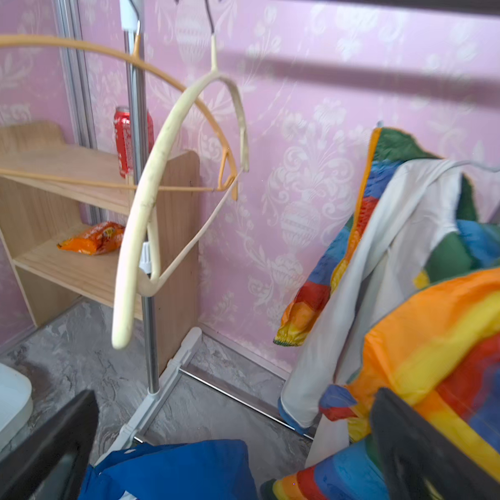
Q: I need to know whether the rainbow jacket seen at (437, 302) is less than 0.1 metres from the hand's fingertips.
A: no
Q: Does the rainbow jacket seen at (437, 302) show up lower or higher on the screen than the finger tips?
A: higher
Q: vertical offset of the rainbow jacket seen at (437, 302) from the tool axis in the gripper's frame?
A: down: 0.034 metres
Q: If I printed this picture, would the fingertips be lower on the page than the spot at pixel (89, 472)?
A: no
